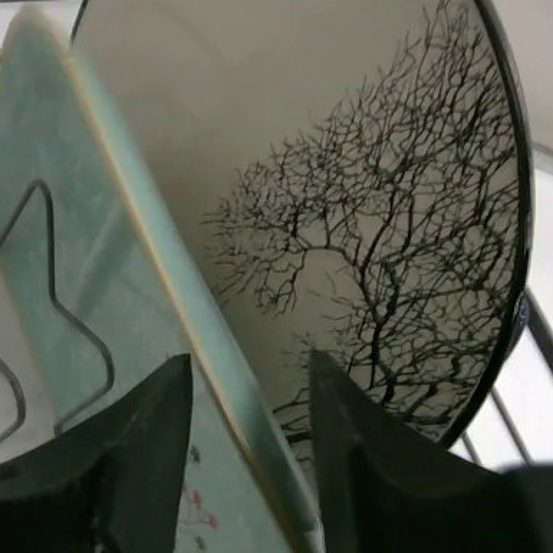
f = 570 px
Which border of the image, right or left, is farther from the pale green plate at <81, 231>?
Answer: right
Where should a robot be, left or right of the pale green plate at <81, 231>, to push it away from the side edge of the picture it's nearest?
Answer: left
